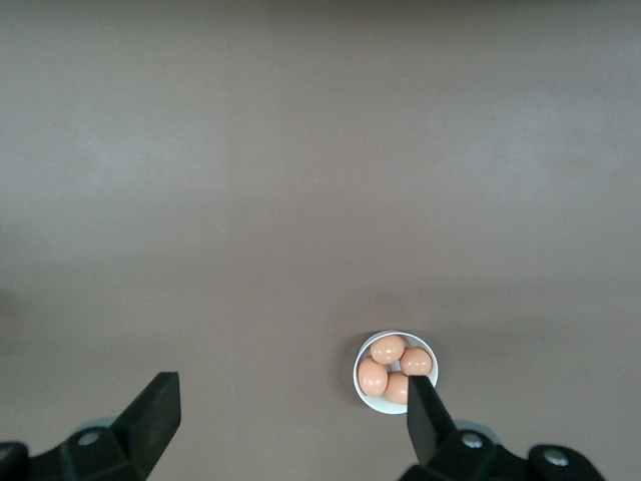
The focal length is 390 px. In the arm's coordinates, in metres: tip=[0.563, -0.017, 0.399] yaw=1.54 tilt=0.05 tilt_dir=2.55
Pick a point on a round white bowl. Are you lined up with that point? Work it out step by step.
Round white bowl: at (379, 405)
Where the gripper would land: (305, 264)
Offset right in the image: about 0.100 m
Offset up in the image: about -0.194 m
Image right, in the arm's axes = (cos(yaw), sin(yaw)) = (cos(1.54), sin(1.54)) = (0.031, 1.000)
Image up, in the arm's axes = (-sin(yaw), cos(yaw)) = (-1.000, 0.031)
Move = offset right * image right + offset up * image up = 0.100 * (0.031, 1.000) + (-0.194) * (-1.000, 0.031) = (0.197, 0.094) m
Target = tip + move = (0.563, -0.017) + (0.197, 0.094) = (0.760, 0.077) m
Distance to move = sqrt(0.197^2 + 0.094^2) = 0.218 m
Lined up (within 0.02 m)? 0.218 >= 0.02, so no
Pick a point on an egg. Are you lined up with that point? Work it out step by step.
Egg: at (386, 350)
Where the gripper would land: (305, 264)
Offset right in the image: about 0.110 m
Offset up in the image: about -0.115 m
Image right, in the arm's axes = (cos(yaw), sin(yaw)) = (cos(1.54), sin(1.54)) = (0.031, 1.000)
Image up, in the arm's axes = (-sin(yaw), cos(yaw)) = (-1.000, 0.031)
Move = offset right * image right + offset up * image up = 0.110 * (0.031, 1.000) + (-0.115) * (-1.000, 0.031) = (0.118, 0.106) m
Target = tip + move = (0.563, -0.017) + (0.118, 0.106) = (0.681, 0.089) m
Distance to move = sqrt(0.118^2 + 0.106^2) = 0.159 m
Lined up (within 0.02 m)? 0.159 >= 0.02, so no
